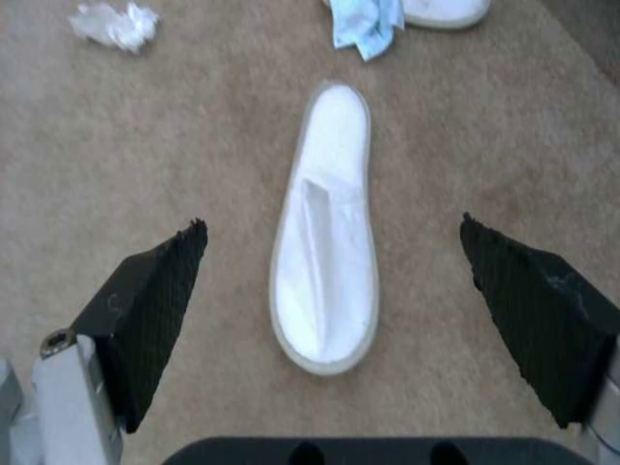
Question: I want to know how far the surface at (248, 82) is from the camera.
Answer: Approx. 17.5 inches.

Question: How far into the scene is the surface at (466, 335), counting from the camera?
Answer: Approx. 12.6 inches.

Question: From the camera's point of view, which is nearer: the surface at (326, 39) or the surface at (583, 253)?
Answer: The surface at (583, 253).

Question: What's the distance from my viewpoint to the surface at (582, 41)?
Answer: Approx. 19.4 inches.

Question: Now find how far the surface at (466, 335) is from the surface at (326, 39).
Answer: Approx. 14.5 inches.

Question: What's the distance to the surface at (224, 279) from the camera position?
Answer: Approx. 13.3 inches.

